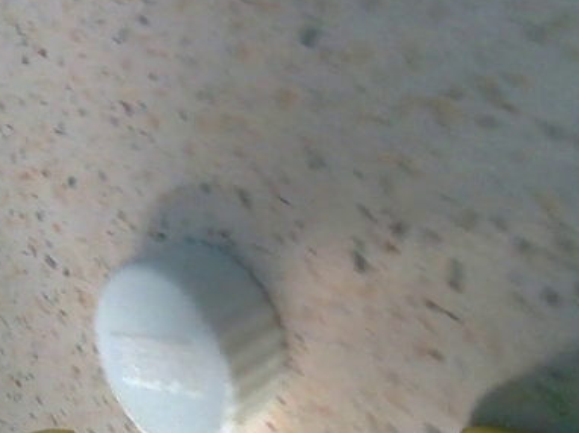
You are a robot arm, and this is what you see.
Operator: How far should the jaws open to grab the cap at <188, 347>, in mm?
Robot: 39
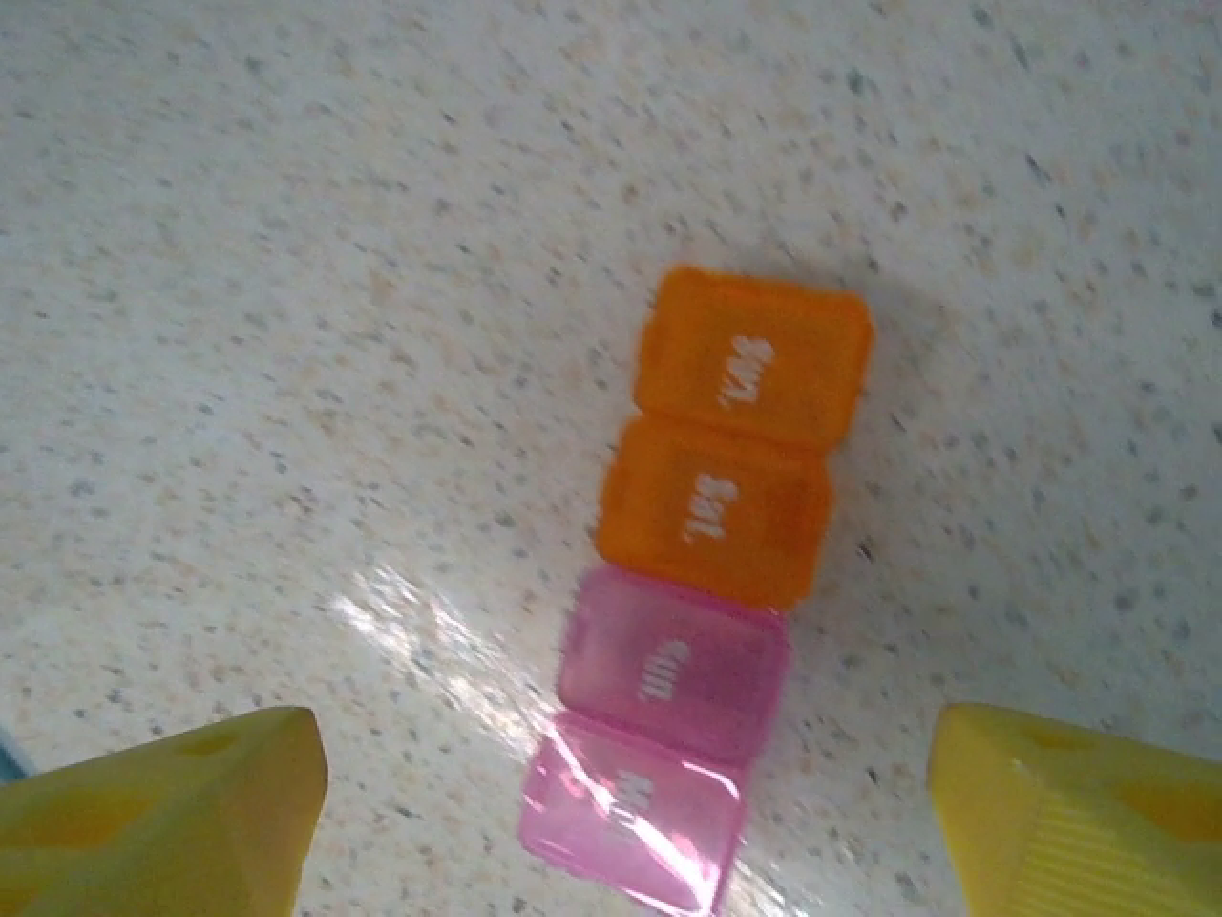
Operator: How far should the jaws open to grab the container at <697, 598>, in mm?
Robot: 29
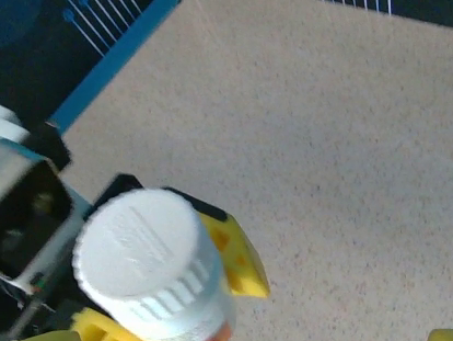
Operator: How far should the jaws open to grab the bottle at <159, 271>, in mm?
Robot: 40
